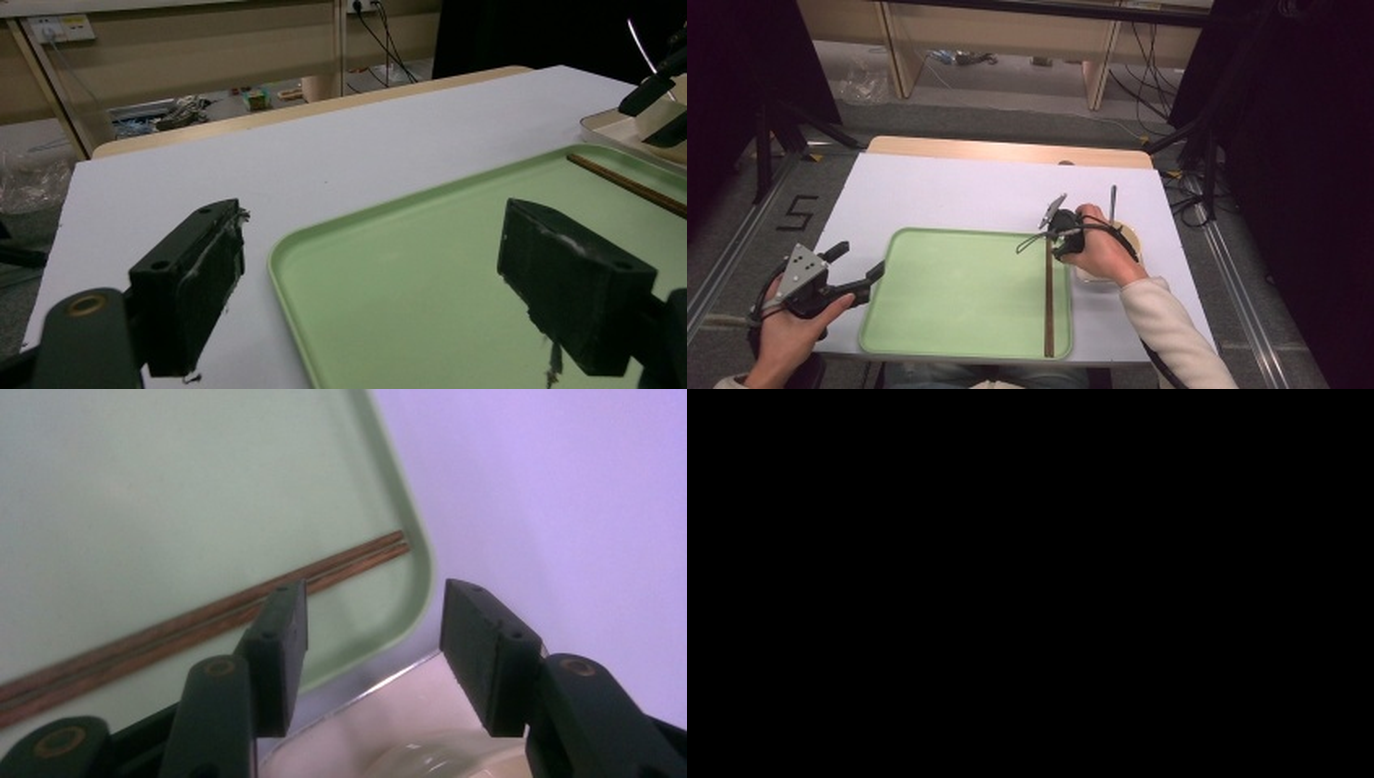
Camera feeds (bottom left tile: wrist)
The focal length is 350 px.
**What distance is the spot at pixel (305, 444) from the camera at?
(A) 3 in
(B) 6 in
(C) 1 in**
(B)

**What distance is the chopsticks located at (162, 632) from the camera at?
(A) 11 in
(B) 22 in
(C) 2 in
(D) 5 in**
(D)

**What distance is the spot at pixel (206, 574) from the camera at?
(A) 5 in
(B) 10 in**
(A)

**What distance is the spot at pixel (485, 671) from the camera at?
(A) 2 in
(B) 5 in
(C) 3 in**
(C)

**What distance is the spot at pixel (424, 563) from the camera at?
(A) 6 in
(B) 3 in**
(A)

**What distance is the spot at pixel (417, 531) from the camera at?
(A) 3 in
(B) 2 in
(C) 6 in**
(C)

**From the camera, how far is the spot at pixel (582, 622)?
(A) 16 in
(B) 34 in
(C) 7 in
(D) 73 in**
(C)

